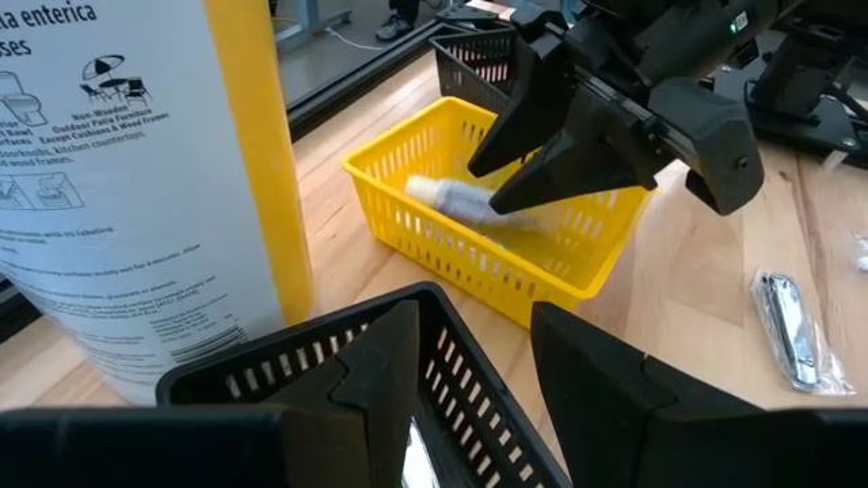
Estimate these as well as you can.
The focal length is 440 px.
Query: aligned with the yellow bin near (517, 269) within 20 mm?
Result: No
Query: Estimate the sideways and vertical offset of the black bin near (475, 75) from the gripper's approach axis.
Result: Right: 1.9 cm, up: 6.6 cm
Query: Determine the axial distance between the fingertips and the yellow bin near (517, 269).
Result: 9.6 cm
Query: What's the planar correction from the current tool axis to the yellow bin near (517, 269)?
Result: Right: 2.7 cm, down: 2.5 cm
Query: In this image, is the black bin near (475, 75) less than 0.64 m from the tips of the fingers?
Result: Yes
